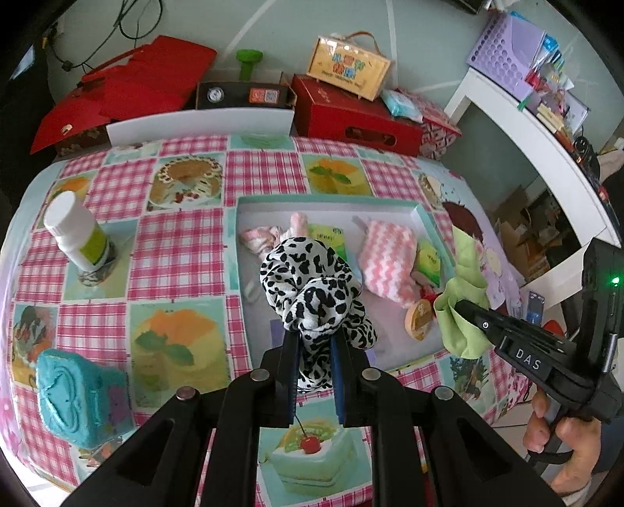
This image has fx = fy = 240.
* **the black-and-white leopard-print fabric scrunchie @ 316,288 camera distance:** 10.2 cm
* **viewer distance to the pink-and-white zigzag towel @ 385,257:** 26.9 cm
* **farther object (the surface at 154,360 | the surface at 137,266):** the surface at 137,266
